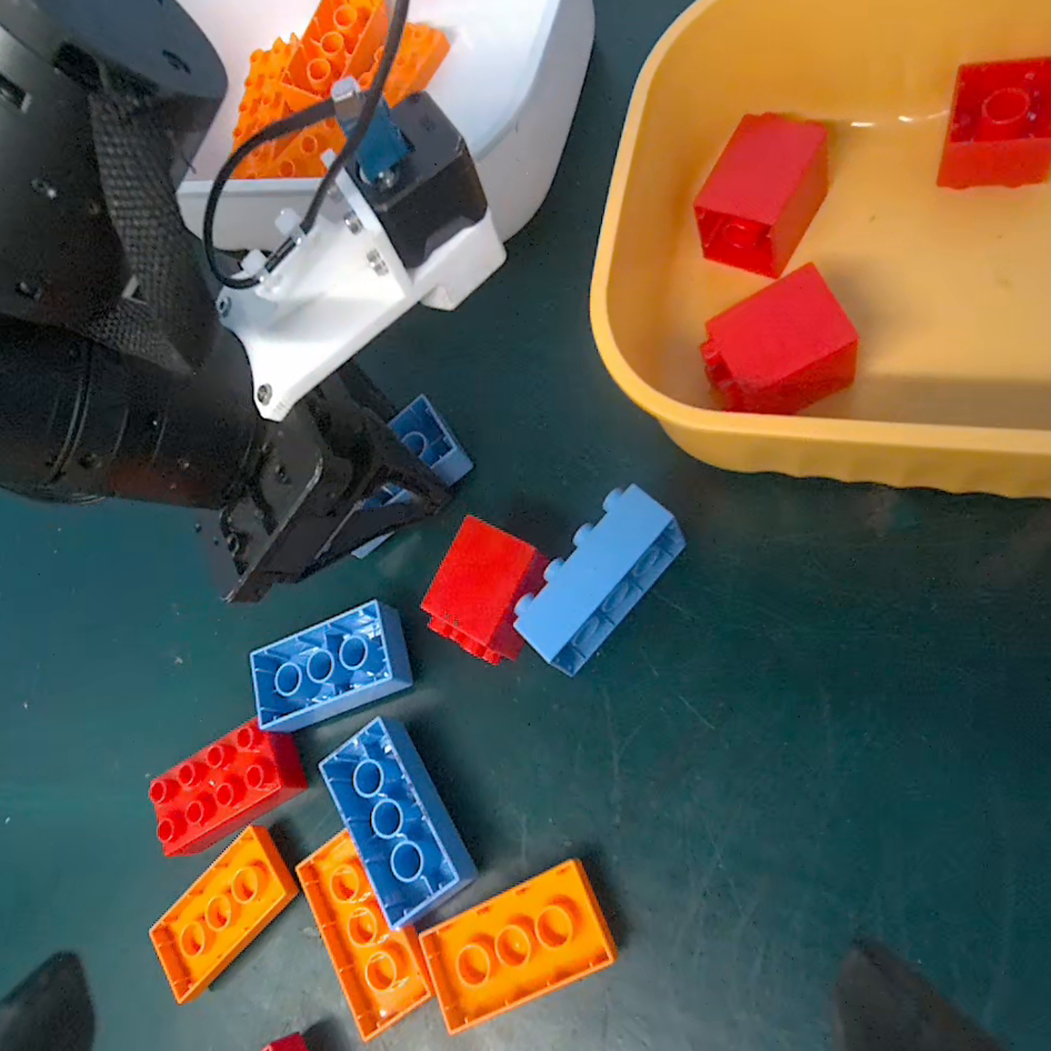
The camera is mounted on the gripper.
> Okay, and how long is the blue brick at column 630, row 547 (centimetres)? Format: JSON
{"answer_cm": 6.3}
